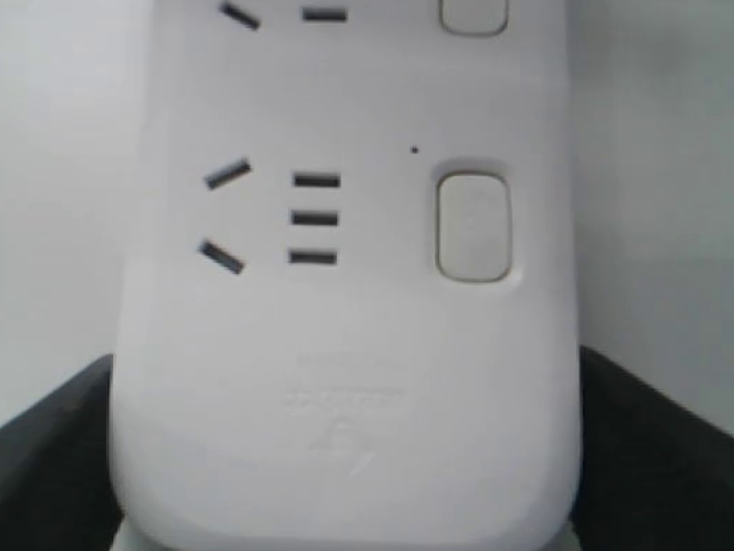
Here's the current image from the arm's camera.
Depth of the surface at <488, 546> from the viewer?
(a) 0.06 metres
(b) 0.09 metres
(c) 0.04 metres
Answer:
b
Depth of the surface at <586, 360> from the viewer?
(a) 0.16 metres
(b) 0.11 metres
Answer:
b
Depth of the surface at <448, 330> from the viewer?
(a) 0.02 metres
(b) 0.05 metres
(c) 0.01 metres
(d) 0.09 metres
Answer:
d
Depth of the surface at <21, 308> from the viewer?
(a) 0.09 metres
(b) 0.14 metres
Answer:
b
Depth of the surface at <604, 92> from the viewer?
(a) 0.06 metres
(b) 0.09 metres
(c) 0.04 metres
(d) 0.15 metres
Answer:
d
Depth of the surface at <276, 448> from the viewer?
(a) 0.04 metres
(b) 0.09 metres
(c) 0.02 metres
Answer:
b
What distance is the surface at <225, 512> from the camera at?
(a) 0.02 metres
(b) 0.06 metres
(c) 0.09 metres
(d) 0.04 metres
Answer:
c
